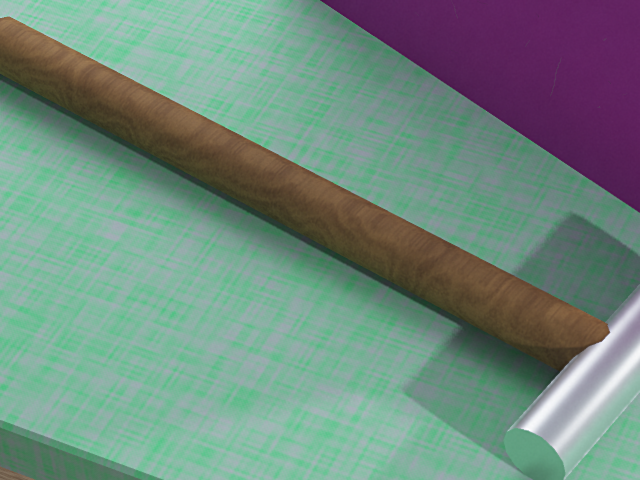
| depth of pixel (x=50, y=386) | 81.9 centimetres |
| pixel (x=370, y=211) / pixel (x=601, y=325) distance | 10.6 centimetres |
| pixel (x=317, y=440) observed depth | 79.6 centimetres |
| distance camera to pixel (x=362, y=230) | 84.0 centimetres |
